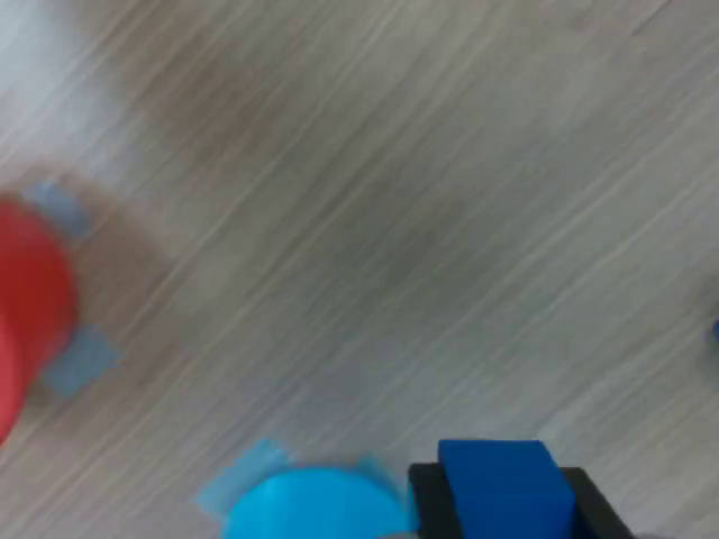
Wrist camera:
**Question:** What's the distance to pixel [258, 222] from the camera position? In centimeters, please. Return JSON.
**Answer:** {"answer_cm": 26.0}

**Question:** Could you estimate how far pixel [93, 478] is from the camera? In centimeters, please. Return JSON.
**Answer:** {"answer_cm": 28.7}

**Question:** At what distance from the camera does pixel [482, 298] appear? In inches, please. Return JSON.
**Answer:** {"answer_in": 10.7}

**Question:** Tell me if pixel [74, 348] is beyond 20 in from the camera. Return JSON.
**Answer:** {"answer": false}

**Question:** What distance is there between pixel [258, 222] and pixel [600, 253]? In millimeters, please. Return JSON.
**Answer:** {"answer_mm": 132}

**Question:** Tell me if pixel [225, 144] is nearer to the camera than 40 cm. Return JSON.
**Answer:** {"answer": true}

